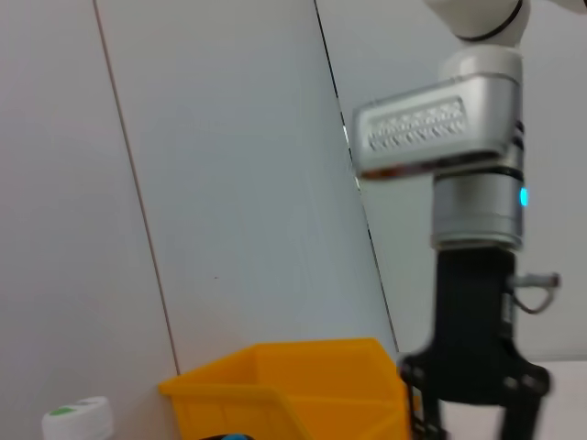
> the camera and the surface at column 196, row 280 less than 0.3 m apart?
No
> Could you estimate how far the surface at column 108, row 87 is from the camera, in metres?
0.605 m
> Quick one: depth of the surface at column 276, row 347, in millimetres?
642 mm
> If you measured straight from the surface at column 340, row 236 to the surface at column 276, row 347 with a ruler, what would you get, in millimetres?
260 mm
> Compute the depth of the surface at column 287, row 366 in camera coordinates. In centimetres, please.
63.1 cm
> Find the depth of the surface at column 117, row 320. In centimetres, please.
56.5 cm
